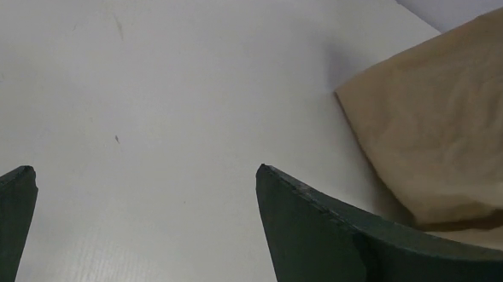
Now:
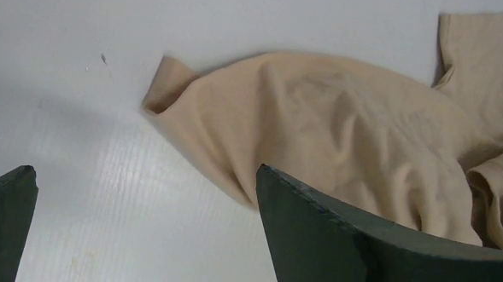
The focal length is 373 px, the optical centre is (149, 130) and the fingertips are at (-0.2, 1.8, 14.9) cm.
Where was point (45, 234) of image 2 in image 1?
[72, 269]
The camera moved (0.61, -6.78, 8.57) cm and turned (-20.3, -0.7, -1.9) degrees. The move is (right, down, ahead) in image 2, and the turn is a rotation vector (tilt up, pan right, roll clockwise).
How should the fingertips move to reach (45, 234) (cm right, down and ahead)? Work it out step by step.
Same point in image 1: (72, 269)
Lens distortion: small
Without the rotation = (72, 269) rotated by (20.3, 0.7, 1.9) degrees = (79, 128)
Shift in y = 128 - 234 = -106 px
Pixels from centre = 128 - 130 = -2 px
Depth = (focal length · move down - pixels from centre · move ahead) / shift = (373 · (-6.78) - (-2) · 8.57) / (-106) = (-2528.94 - (-17.14)) / (-106) = -2511.8 / (-106) = 23.7 cm
Right of the camera = (x - centre x) · depth / focal length = (45 - 149) · 23.7 / 373 = -6.6 cm
Down from the camera = (y - centre y) · depth / focal length = (234 - 130) · 23.7 / 373 = 6.6 cm
Offset = (right, down, depth) - fingertips = (-6.6, 6.6, 23.7) - (-0.2, 1.8, 14.9) = (-6.4, 4.8, 8.8) cm
Between the fingers? no
